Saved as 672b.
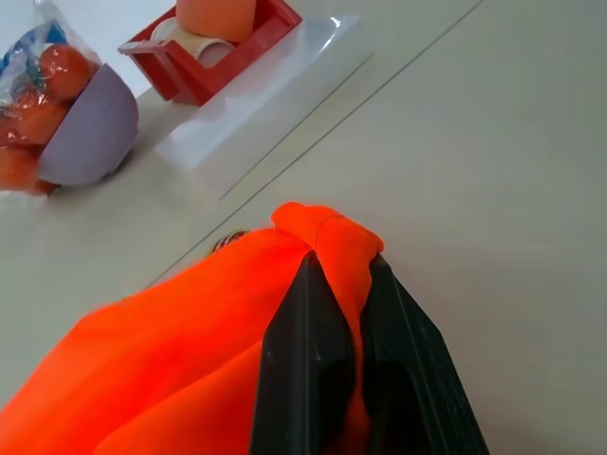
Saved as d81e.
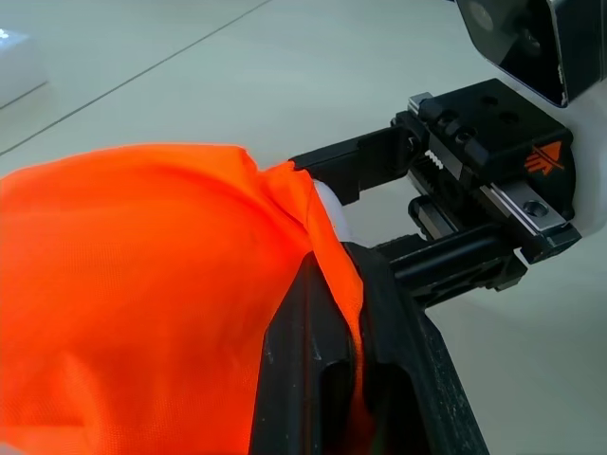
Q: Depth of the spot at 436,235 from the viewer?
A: ~141 millimetres
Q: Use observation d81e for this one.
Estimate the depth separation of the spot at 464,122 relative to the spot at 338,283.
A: ~42 millimetres
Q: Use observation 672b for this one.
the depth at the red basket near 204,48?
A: ~348 millimetres
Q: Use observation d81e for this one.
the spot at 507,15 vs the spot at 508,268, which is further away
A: The spot at 508,268
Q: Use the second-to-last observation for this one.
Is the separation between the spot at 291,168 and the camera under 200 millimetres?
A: Nope
